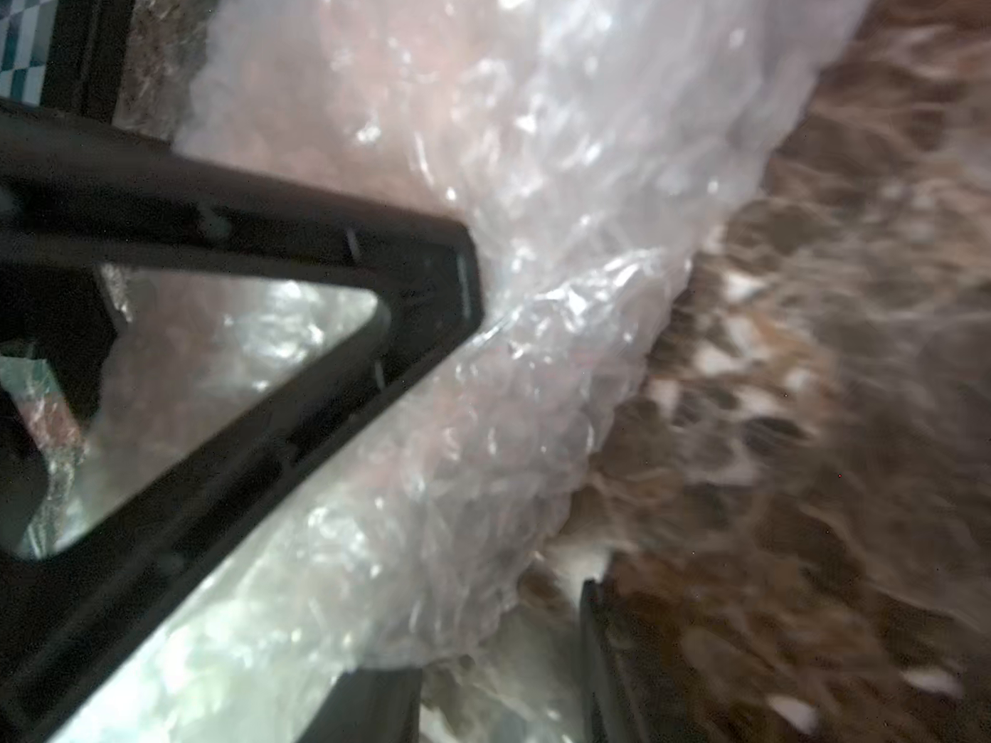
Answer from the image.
Operator question: how far should I jog the arm left/right and up/down to center on the bubble wrap sheet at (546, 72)? right 1cm, then up 9cm
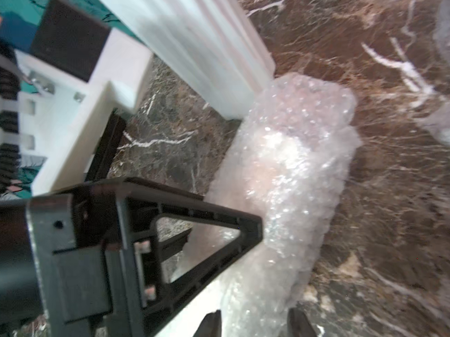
Operator question: how far should I jog the arm left/right and up/down to center on the bubble wrap at (282, 173)? right 2cm, then up 3cm
